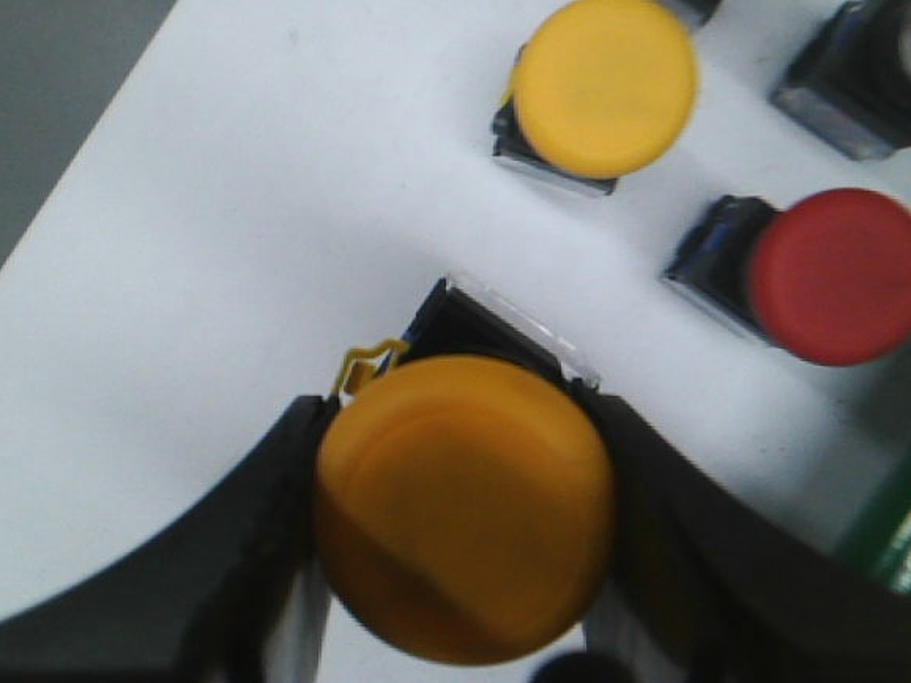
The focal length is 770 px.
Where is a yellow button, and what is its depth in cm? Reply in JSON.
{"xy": [606, 71], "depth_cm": 16.1}
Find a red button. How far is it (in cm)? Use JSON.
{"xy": [840, 268], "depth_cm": 16.3}
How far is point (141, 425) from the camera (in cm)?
24.1
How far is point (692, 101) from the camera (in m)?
0.16
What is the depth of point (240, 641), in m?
0.07
